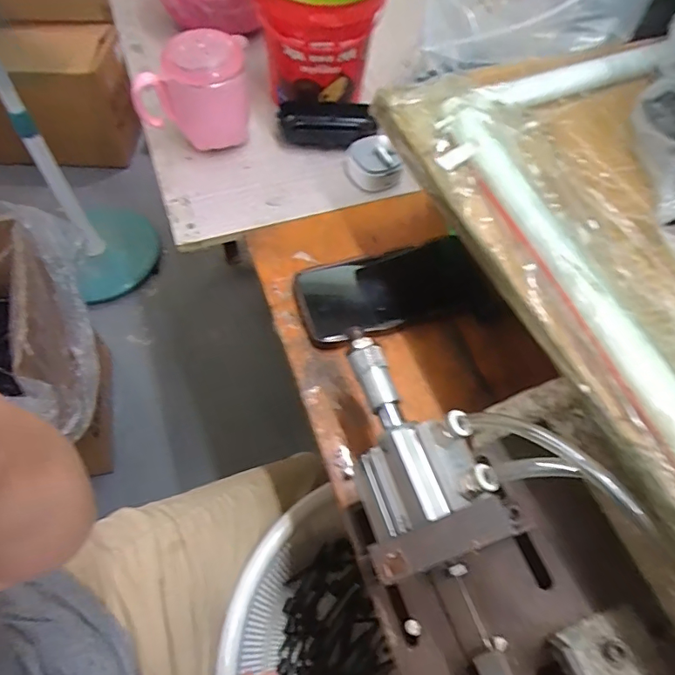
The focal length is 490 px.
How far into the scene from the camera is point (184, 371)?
124.8 centimetres

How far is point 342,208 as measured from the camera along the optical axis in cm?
49.7

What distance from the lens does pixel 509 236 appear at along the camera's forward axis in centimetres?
29.4

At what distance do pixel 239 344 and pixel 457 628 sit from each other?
1087mm

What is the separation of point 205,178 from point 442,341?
0.296 m

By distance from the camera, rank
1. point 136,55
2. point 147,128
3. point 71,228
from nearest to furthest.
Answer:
point 147,128 → point 136,55 → point 71,228

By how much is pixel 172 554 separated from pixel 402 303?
0.312 metres

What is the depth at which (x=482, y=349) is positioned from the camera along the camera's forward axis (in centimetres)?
40.6

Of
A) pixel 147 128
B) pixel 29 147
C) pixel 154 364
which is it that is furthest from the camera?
pixel 154 364

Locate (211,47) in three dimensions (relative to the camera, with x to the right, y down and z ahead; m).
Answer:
(-0.120, -0.276, 0.466)

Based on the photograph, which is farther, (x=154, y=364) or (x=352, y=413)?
(x=154, y=364)

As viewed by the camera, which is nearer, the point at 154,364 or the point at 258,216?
the point at 258,216

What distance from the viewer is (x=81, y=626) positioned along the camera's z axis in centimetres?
37.5

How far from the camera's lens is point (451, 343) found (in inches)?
16.21

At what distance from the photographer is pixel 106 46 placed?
1.321 meters

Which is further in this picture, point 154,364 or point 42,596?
point 154,364

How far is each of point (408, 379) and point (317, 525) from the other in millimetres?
229

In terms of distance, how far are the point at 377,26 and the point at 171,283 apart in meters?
0.962

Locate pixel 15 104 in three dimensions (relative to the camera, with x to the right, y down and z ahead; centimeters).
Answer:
(-65.0, -47.0, 98.6)

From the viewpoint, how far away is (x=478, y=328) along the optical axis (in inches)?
16.25

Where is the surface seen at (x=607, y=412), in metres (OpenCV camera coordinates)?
(0.133, 0.037, 0.241)

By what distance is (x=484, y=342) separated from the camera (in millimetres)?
409

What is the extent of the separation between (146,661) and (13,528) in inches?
11.28
